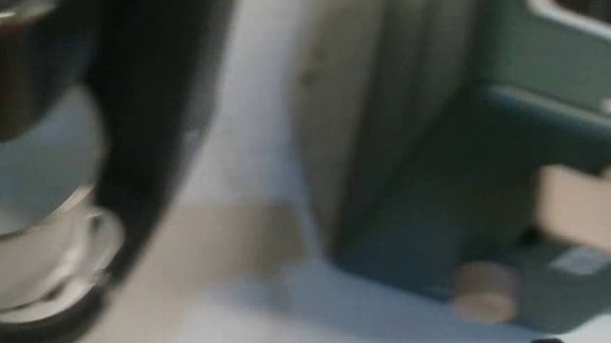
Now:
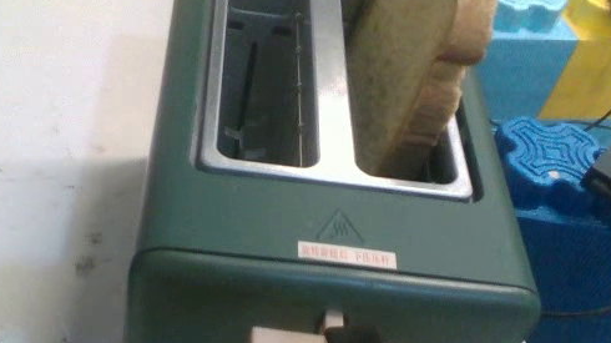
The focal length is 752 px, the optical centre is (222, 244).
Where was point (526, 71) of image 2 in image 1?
out of view
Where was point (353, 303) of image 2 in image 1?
out of view
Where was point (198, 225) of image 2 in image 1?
[527, 66]
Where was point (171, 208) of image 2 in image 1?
[503, 46]
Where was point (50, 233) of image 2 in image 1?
[278, 42]
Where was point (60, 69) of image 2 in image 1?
out of view
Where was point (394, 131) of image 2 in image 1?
out of view
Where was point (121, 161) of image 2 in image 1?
out of view
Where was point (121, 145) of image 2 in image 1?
out of view
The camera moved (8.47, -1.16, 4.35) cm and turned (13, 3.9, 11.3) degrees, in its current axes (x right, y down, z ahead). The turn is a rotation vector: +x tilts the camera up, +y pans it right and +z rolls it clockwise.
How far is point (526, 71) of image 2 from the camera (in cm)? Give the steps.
In image 1: out of view, so can't triangulate
Depth ≈ 118.8 cm
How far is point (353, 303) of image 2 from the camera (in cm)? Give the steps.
In image 1: out of view, so can't triangulate
Depth ≈ 23.1 cm
